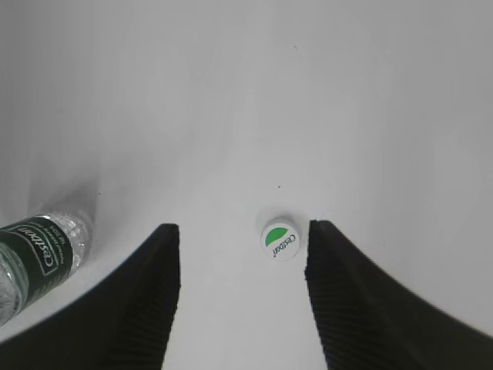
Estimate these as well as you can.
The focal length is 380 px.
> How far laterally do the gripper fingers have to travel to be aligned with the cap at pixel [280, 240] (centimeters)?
Best guess: 3.0 cm right.
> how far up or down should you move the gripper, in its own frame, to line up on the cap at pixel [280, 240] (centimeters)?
It's 9.5 cm down.
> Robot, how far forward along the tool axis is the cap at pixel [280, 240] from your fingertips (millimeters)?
Close to 141 mm.
